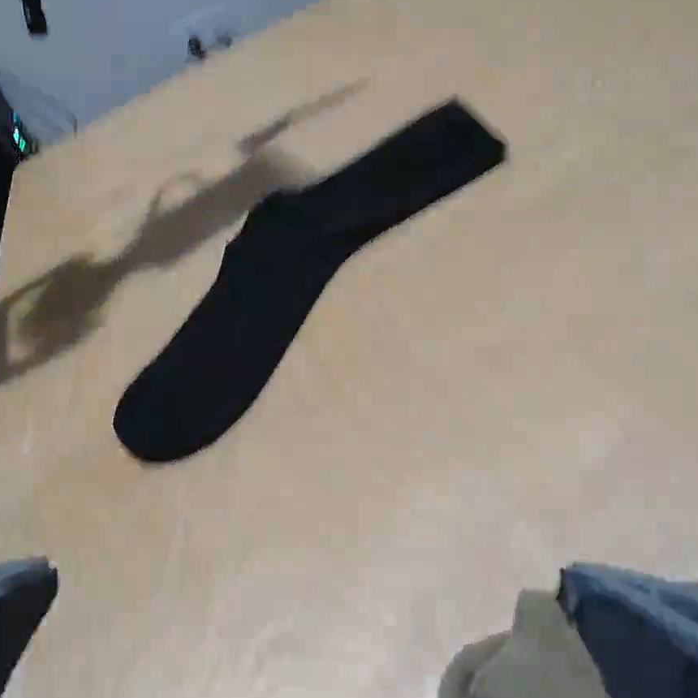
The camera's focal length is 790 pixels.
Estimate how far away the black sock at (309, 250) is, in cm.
47.1
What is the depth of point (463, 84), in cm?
54.6
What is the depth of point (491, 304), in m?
0.375
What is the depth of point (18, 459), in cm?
44.3
